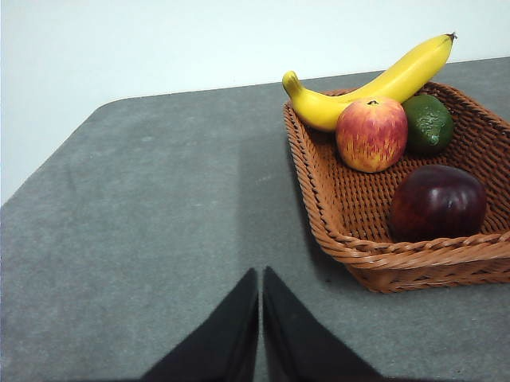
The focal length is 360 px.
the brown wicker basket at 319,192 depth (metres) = 0.260
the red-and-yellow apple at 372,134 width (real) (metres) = 0.067
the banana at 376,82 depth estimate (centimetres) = 40.2
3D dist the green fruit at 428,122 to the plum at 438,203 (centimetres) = 14.2
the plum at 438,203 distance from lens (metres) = 0.245
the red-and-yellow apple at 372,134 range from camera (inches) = 13.3
